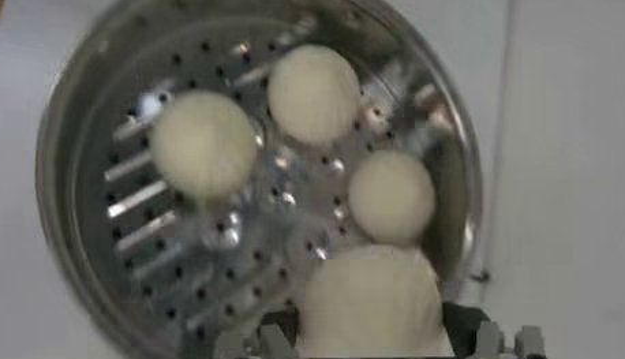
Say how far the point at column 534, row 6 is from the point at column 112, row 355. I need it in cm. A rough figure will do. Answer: 71 cm
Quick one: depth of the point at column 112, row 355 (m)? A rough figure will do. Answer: 0.44 m
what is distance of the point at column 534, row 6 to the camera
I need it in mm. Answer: 656 mm
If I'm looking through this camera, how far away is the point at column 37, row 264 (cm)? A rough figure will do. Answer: 44 cm
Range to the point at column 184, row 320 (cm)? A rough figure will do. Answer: 33 cm
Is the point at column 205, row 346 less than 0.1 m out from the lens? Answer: no
